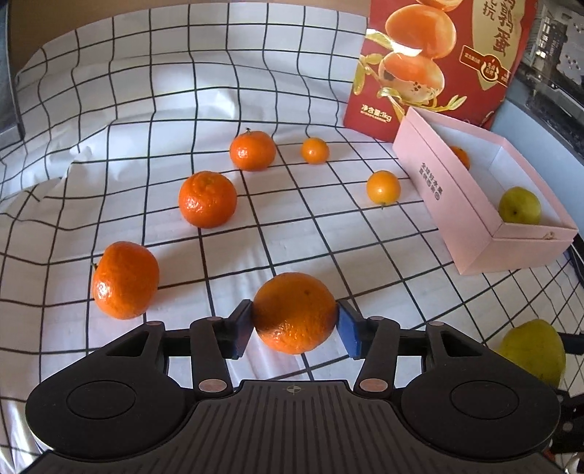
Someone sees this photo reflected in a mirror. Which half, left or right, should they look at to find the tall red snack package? Left
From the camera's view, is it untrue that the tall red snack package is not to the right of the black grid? Yes
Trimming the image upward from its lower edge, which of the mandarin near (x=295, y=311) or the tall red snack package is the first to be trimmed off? The mandarin
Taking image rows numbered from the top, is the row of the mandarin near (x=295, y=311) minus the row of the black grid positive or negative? Positive
